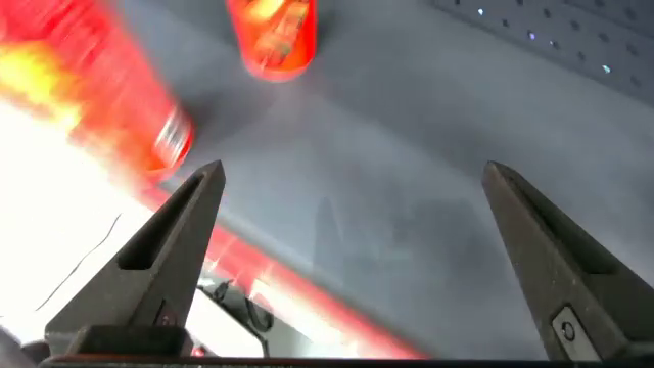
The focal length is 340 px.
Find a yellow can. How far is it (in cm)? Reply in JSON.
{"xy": [270, 35], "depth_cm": 25.1}
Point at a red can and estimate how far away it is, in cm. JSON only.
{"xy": [102, 92], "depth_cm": 17.4}
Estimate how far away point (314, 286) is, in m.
0.240
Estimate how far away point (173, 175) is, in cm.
26.4
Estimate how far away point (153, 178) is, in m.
0.259
